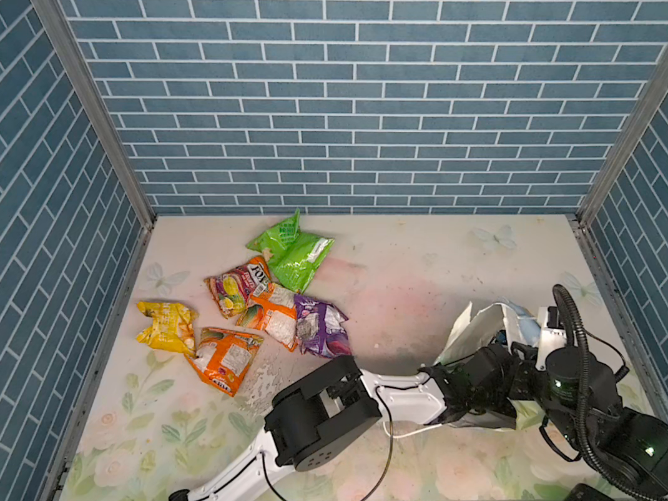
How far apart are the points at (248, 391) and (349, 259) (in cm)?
40.8
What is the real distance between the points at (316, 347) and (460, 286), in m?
0.389
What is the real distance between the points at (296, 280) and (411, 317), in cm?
27.5
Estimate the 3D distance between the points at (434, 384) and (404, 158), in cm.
61.9
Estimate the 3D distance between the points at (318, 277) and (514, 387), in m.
0.558
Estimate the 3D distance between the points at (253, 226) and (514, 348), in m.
0.762
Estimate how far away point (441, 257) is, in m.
1.171
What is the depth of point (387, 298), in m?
1.086
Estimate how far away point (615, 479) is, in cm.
49.2
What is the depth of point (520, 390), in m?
0.659
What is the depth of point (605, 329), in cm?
104.2
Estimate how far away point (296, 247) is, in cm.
107.1
